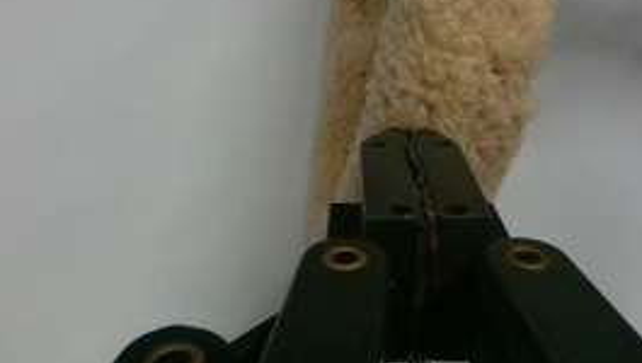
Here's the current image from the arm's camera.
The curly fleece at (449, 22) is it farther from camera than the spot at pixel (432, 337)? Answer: yes
